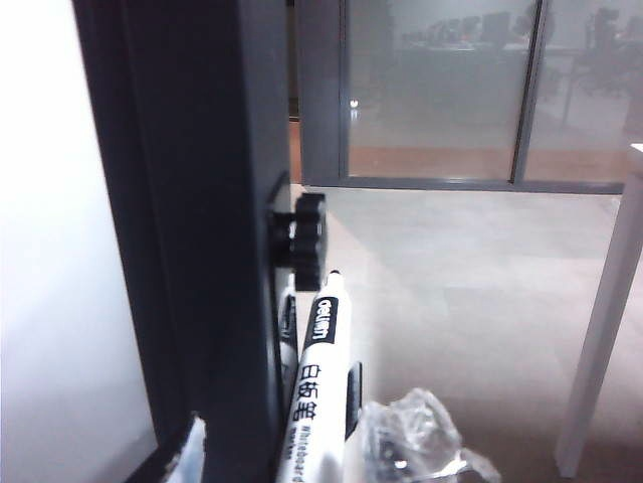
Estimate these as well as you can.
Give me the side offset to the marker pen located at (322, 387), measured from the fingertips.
0.007 meters right
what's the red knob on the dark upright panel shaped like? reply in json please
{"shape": "round with a lobed, bumpy edge", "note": "the knob is black, not red"}
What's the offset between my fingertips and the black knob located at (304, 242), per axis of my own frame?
0.004 meters right, 0.033 meters up and 0.016 meters forward
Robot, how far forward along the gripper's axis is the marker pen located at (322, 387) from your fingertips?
around 0.017 meters
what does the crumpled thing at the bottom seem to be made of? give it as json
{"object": "crumpled see-through thing", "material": "thin clear plastic"}
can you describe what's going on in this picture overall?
a white deli whiteboard marker stands next to a dark upright panel with a black knob on it, and there's some crumpled clear plastic beside it. behind that is a pale floor, a light-coloured table leg on the right and a glass partition with what looks like office furniture showing in it.
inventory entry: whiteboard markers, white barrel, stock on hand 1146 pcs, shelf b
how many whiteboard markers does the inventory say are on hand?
1146 pcs
